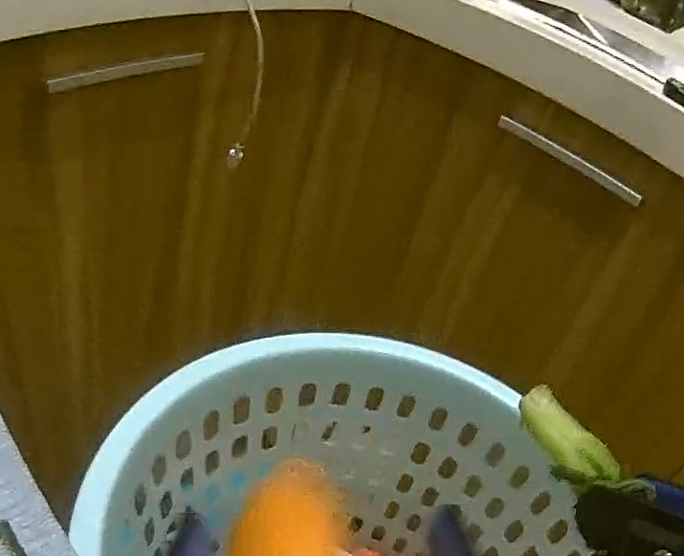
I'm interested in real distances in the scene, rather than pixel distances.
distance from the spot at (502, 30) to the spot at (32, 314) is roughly 18.7 inches
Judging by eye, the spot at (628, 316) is 19.3 inches from the camera.
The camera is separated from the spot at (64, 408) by 22.1 inches.
